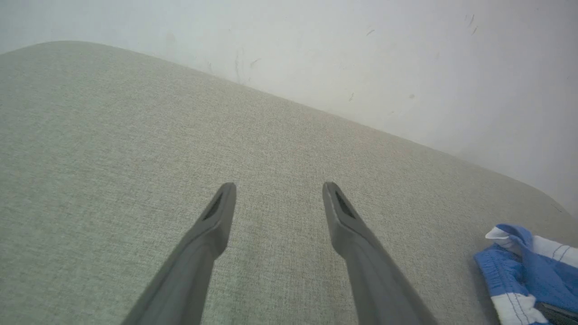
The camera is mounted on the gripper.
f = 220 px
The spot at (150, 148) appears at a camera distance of 20.0 cm.
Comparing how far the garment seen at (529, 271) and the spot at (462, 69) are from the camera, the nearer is the garment seen at (529, 271).
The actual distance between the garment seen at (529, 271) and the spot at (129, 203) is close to 31.9 cm.
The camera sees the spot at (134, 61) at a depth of 32.5 cm.
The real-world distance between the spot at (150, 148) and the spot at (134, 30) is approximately 39.9 cm.
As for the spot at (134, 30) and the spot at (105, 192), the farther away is the spot at (134, 30).
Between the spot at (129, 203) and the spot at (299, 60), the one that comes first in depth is the spot at (129, 203).
